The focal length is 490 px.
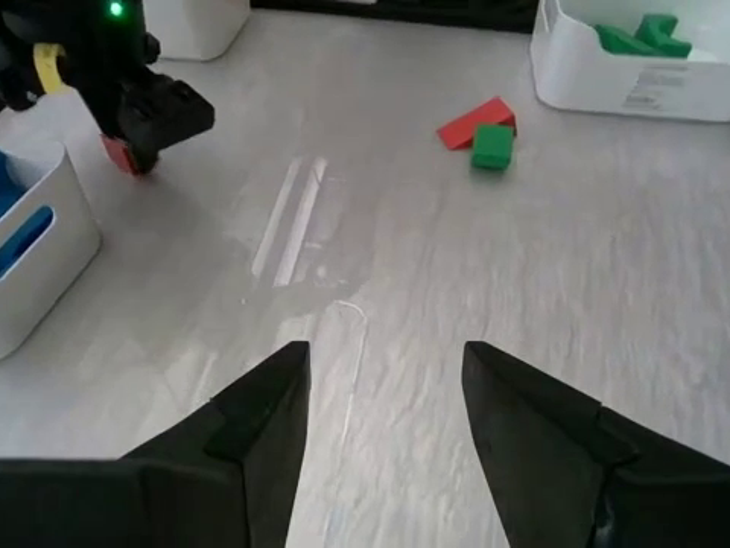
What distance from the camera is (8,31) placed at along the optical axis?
0.26m

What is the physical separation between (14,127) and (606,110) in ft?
1.79

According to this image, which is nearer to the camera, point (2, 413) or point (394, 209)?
point (2, 413)

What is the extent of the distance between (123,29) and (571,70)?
13.92 inches

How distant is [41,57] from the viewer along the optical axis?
0.882 feet

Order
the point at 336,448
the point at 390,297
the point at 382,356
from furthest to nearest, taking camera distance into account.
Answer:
the point at 390,297
the point at 382,356
the point at 336,448

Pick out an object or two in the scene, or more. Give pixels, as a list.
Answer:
- red block [122,152]

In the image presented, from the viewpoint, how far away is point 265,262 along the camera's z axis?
1.145ft

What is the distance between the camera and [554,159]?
42.4cm

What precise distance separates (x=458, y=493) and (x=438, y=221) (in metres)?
0.20

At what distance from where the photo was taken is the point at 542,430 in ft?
0.24

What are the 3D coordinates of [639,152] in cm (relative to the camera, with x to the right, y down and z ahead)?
(23.0, -10.2, 43.2)

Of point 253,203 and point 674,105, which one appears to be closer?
point 253,203

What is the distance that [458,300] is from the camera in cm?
33.6

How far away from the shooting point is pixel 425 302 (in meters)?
0.33

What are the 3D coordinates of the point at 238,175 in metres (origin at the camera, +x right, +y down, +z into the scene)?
(-0.106, -0.082, 0.404)

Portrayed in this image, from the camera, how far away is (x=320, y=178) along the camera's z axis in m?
0.40

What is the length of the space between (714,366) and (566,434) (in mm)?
309
